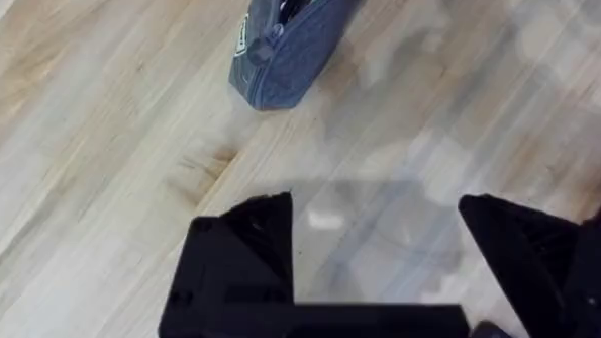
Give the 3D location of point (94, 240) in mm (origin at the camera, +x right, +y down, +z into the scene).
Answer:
(-215, 74, 379)

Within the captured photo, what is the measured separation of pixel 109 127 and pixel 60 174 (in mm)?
73

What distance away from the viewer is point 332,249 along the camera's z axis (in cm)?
36.7

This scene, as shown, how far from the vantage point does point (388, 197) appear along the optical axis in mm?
371

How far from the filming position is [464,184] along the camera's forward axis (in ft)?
1.210

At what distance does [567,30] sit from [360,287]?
1.100 feet

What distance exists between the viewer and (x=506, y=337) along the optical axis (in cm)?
34.2

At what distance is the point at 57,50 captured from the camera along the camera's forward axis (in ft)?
1.342

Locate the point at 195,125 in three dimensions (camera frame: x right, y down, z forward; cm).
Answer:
(-11.2, -4.6, 39.0)

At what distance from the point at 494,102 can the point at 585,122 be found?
89mm

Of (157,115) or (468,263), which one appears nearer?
(468,263)

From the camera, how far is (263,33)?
0.993ft

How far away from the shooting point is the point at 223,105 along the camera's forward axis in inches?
15.41

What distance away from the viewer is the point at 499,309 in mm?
352

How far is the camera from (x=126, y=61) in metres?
0.403

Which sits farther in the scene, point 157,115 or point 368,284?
point 157,115

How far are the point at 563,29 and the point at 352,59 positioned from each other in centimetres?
21.6

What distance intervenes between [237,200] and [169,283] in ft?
0.357

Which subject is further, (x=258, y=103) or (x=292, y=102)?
(x=292, y=102)

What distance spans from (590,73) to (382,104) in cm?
20.9

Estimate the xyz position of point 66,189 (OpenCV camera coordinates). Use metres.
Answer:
(-0.251, 0.022, 0.388)
